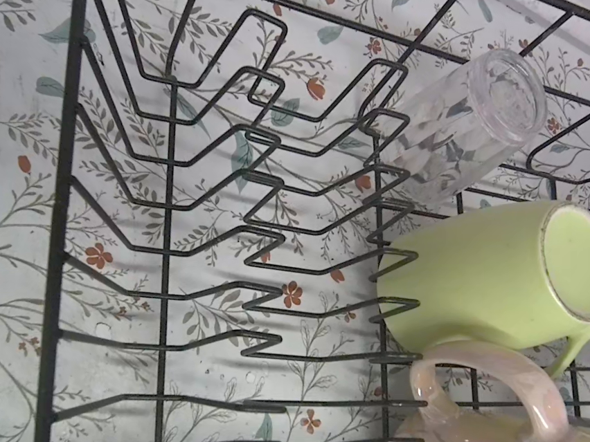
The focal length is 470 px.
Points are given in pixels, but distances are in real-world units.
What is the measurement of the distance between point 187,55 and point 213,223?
11.1 cm

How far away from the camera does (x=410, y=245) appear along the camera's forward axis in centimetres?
29.8

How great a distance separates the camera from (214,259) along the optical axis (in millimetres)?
297

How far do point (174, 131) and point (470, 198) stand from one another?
26.1cm

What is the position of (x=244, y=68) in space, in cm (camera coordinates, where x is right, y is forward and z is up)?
(-3.1, 27.4, 7.9)

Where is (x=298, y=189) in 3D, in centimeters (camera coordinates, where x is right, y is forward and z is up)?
(0.0, 34.1, 2.0)

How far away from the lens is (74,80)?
0.170 metres

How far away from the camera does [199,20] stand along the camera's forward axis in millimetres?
339

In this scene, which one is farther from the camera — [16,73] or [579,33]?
[579,33]

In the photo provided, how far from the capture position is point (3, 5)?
277 mm

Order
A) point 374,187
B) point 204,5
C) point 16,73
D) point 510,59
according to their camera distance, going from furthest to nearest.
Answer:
point 374,187 → point 204,5 → point 510,59 → point 16,73

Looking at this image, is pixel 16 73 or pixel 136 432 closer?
pixel 136 432

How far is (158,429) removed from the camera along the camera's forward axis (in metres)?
0.247

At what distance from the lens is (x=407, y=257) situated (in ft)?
0.949

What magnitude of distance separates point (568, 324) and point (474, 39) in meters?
0.311

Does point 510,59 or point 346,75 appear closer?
point 510,59

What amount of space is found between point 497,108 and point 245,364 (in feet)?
0.687

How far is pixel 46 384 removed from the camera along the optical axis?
138 mm

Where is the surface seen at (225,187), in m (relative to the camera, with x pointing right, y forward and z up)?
(-0.049, 0.315, 0.020)

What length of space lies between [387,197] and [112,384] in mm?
238

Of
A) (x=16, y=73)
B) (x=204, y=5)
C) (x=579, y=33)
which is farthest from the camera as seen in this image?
(x=579, y=33)

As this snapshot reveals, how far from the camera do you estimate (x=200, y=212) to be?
11.85 inches

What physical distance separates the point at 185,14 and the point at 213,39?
0.051m
